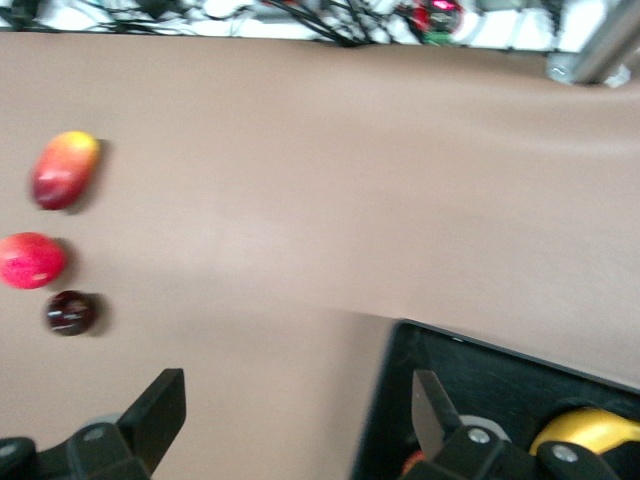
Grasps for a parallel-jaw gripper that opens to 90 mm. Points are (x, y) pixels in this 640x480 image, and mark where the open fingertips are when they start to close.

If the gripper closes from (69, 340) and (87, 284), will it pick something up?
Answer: Yes

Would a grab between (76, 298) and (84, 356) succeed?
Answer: No

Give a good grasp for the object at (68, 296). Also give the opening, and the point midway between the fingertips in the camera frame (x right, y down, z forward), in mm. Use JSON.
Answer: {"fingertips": [[78, 283], [79, 341]], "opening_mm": 79, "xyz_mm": [-334, 93, 525]}

